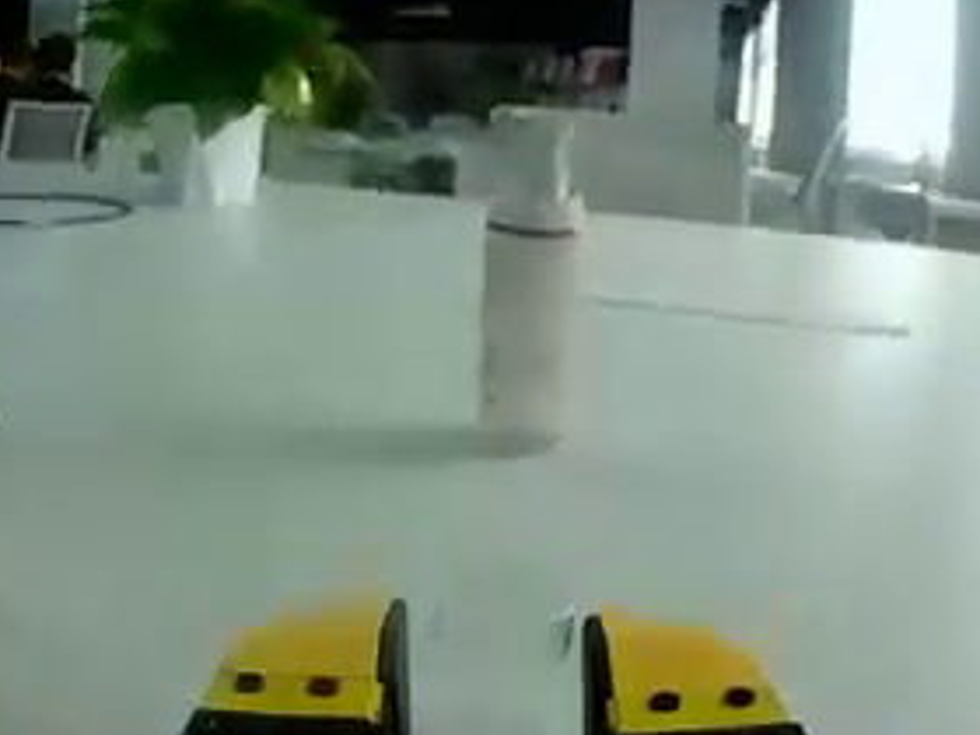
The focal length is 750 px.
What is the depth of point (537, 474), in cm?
25.3
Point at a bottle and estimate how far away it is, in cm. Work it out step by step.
Pixel: (533, 260)
Endpoints: (484, 278), (578, 282)
Apparent span = √((578 − 484)² + (282 − 278)²) = 94 px
Actual span ≈ 3.3 cm
Depth = focal length × actual span ÷ apparent span = 750 × 3.3 ÷ 94 = 26.3 cm
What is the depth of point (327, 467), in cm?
24.3
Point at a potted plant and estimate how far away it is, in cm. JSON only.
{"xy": [222, 50], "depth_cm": 79.8}
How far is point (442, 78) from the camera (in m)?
4.711
